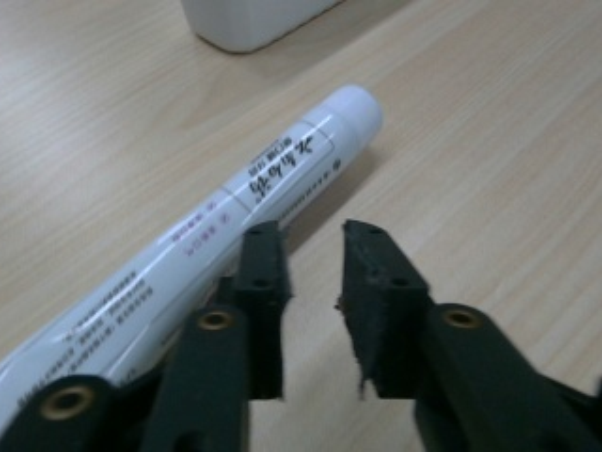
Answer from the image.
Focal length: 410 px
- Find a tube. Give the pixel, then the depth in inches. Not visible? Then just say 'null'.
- (192, 255), 5.6in
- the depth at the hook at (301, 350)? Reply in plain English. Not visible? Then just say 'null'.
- null
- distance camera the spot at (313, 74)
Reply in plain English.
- 9.3in or so.
